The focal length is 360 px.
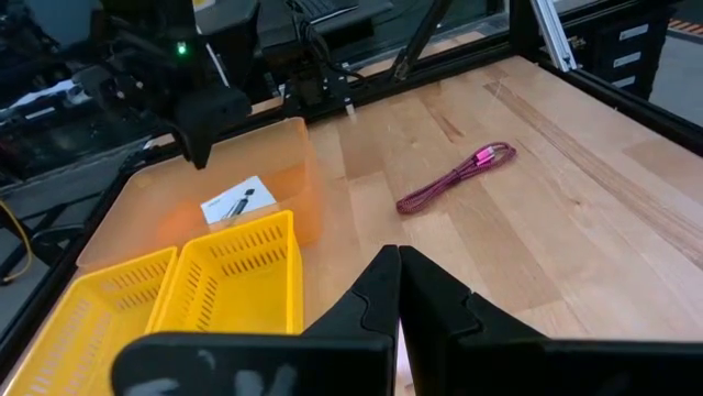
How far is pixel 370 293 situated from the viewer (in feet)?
0.239

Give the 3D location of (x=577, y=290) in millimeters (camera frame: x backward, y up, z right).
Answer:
(-257, -65, 162)

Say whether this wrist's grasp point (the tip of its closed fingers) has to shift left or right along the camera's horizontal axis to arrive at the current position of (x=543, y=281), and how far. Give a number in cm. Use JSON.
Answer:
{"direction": "right", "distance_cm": 13.3}

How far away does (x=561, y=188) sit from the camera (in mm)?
335

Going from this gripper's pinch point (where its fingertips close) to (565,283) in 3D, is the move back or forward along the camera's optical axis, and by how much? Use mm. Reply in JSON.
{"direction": "forward", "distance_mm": 154}

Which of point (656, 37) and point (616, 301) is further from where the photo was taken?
point (656, 37)

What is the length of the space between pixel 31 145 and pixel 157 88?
147.09 inches

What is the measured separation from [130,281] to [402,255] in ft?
1.156

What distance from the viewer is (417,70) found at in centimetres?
59.5

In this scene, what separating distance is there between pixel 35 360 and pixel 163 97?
0.237 meters

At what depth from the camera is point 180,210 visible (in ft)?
1.606

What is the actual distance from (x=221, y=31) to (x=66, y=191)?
2.850 metres

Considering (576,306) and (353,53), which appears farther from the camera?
(353,53)

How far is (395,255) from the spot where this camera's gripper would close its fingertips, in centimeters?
1.4

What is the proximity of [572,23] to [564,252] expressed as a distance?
1.554 ft

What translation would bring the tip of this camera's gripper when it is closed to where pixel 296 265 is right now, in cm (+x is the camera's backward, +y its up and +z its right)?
(-19.0, -3.4, -6.0)

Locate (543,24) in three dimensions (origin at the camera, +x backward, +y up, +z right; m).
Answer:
(-0.515, 0.259, 0.275)

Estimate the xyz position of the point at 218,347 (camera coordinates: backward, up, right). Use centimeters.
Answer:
(-3.5, -1.4, -1.3)

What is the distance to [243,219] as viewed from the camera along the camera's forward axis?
348 mm

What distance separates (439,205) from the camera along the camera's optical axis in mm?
365

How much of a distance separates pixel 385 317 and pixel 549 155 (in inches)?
14.86

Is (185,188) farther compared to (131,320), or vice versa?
(185,188)

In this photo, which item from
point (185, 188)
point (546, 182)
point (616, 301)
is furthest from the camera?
point (185, 188)

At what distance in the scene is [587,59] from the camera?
0.594 m

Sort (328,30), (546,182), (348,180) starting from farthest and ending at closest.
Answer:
1. (328,30)
2. (348,180)
3. (546,182)

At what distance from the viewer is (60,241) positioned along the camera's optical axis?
0.497 metres

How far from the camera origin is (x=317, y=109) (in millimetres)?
592
